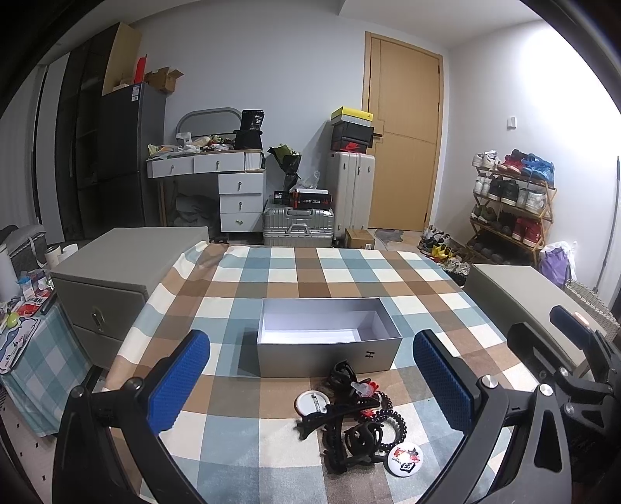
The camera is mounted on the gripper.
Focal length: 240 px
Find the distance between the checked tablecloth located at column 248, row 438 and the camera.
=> Approximately 8.0 in.
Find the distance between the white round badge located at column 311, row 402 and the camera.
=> Approximately 10.0 in.
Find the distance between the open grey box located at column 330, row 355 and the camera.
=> Approximately 10.9 in.
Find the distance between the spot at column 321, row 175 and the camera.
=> Approximately 82.3 in.
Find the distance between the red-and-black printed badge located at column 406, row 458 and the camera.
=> Approximately 6.9 in.
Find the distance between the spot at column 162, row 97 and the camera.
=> Approximately 57.6 in.
